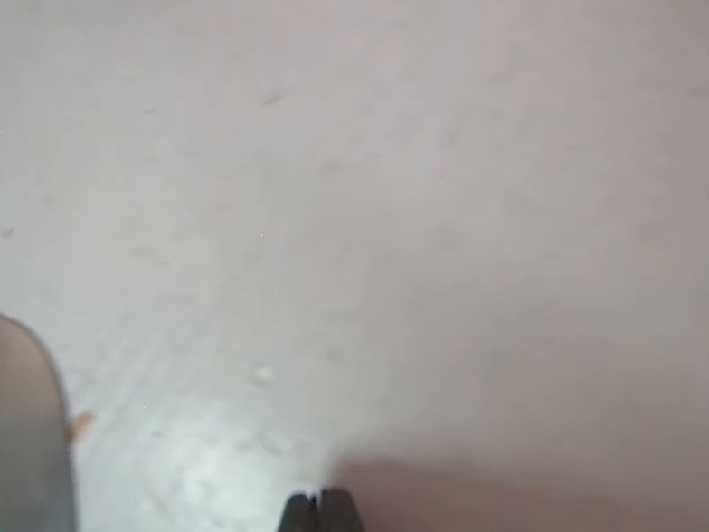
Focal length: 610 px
Question: Need the farther of pixel (36, 438) and pixel (693, 443) from the camera.
Answer: Pixel (36, 438), I'd say.

Question: Report the depth value at pixel (168, 136). Roughly is fine.
Answer: It's roughly 12 centimeters from the lens.

Question: Depth of pixel (527, 90) from the viewer? Roughly is fine.
Answer: I'd say 10 centimeters.

